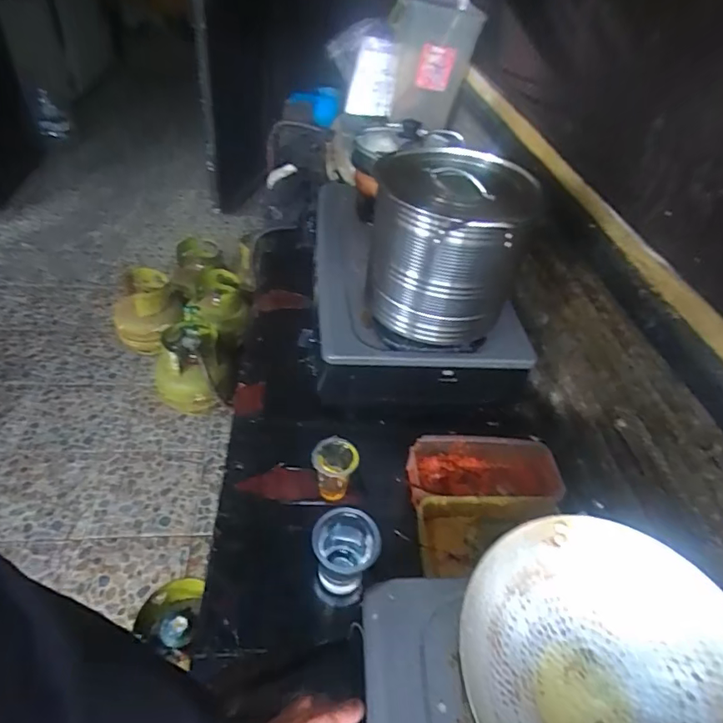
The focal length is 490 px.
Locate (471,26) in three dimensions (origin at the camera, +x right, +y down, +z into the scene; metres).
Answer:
(0.344, -1.049, 1.507)

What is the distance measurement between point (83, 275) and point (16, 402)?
2.370 ft

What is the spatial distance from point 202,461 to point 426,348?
994mm

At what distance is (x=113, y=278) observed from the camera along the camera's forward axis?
2.179 meters

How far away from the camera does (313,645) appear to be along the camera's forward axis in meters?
0.669

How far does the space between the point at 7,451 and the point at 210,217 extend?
4.918ft

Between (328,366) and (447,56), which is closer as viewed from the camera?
(328,366)

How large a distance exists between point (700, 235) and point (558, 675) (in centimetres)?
60.1

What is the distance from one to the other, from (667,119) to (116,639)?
982 millimetres

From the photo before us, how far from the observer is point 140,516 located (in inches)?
56.57

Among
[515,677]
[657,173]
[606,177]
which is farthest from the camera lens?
[606,177]

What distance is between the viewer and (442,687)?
52.1 cm

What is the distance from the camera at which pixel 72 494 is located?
1.455 meters

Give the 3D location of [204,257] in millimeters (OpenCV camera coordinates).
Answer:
(-653, -435, 2034)

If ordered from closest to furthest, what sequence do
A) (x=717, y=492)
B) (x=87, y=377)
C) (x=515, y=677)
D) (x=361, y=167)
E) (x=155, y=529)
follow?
(x=515, y=677)
(x=717, y=492)
(x=361, y=167)
(x=155, y=529)
(x=87, y=377)

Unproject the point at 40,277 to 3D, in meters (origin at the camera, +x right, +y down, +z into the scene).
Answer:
(-1.426, -0.375, 2.167)

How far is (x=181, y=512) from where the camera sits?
57.28 inches

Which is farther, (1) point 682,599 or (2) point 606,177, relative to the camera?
(2) point 606,177

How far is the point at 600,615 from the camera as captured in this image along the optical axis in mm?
542

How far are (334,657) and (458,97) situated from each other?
1609 mm

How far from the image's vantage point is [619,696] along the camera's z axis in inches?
19.86

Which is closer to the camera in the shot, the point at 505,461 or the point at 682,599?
the point at 682,599

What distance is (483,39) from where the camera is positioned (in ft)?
4.979
